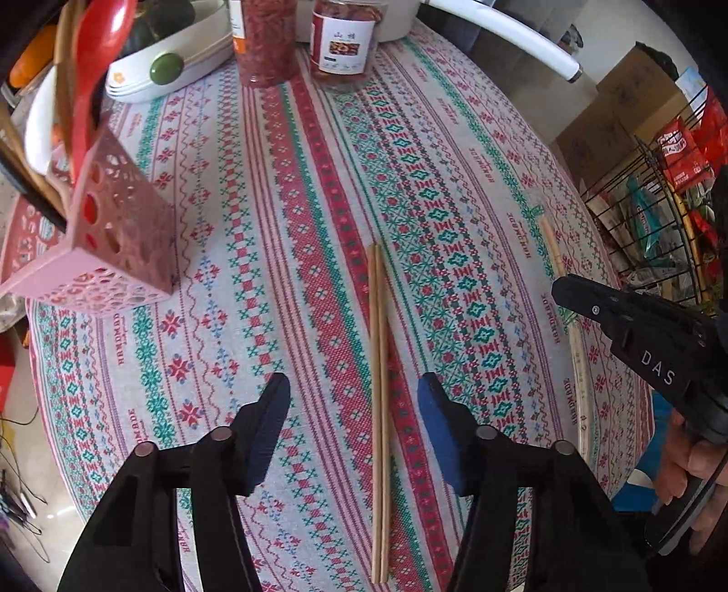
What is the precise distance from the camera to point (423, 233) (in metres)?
0.183

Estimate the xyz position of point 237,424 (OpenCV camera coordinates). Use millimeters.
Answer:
(-37, 36, 76)

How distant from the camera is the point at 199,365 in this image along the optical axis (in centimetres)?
14.6

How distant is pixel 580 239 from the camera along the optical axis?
204 millimetres

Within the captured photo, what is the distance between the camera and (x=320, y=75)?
18.5cm

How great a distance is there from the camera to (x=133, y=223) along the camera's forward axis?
0.109 metres

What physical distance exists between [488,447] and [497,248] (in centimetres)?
16.4

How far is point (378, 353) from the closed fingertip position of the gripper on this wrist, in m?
0.031

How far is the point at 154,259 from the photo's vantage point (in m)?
0.132

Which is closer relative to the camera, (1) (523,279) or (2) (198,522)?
(2) (198,522)

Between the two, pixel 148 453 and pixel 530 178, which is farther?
pixel 530 178

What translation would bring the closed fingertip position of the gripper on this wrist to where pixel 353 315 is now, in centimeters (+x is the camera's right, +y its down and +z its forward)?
(-0.1, -3.0, 3.4)

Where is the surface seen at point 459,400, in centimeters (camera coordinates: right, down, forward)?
(6.6, 5.9, 16.1)

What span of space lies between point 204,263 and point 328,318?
8.8cm

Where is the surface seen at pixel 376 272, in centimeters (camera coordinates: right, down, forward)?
(1.3, -2.1, 16.9)

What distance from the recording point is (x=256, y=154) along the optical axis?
0.587ft

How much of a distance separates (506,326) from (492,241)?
0.065 m

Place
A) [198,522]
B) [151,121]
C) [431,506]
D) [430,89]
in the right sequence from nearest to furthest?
[198,522]
[431,506]
[151,121]
[430,89]

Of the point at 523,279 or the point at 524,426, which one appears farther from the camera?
the point at 523,279

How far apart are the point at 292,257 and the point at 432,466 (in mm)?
158

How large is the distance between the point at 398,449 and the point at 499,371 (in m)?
0.085

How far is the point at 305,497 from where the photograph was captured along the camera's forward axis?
0.452ft

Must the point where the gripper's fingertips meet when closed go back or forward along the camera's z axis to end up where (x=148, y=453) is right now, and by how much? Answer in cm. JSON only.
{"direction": "back", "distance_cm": 7.4}

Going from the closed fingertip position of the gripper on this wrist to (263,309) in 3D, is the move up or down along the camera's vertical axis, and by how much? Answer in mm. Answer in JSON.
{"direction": "up", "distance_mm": 34}

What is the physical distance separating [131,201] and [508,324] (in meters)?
0.247

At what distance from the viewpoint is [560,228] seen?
20.5 cm

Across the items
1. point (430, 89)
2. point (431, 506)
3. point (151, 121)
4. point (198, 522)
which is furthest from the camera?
point (430, 89)
